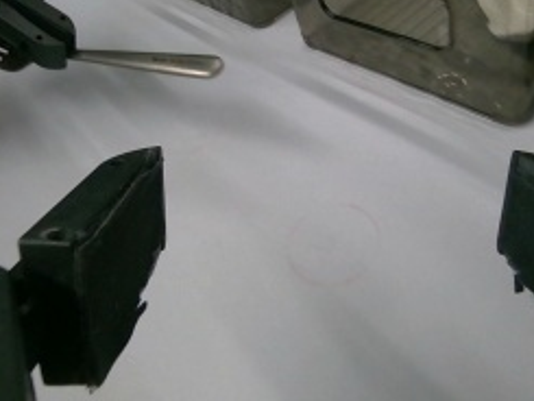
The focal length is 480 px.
Someone faces the lens and wants the utensil handle seen at (195, 66). Starting from the faint pencilled circle seen at (334, 236), which way should they reach, their right or left? -> right
Which side of the utensil handle seen at (195, 66), right or left, should a spoon go if it must sit between the utensil handle seen at (195, 66) and the faint pencilled circle seen at (334, 236) in the picture? -> right
